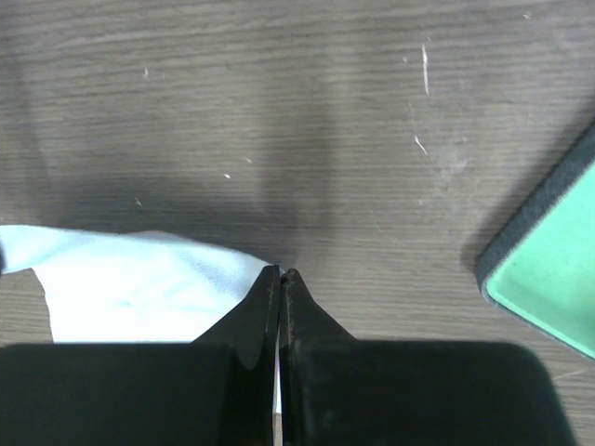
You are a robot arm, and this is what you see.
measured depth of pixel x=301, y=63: 5.8in
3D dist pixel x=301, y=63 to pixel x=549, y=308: 5.4in
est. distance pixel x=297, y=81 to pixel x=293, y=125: 0.6in
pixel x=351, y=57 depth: 5.7in
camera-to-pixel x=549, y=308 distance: 6.3in
